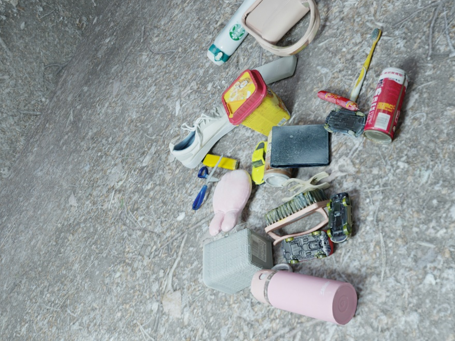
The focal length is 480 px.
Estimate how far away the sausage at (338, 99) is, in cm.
97.8
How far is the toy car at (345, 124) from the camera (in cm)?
93.2
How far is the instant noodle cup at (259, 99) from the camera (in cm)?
108.3
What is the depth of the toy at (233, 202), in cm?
105.8
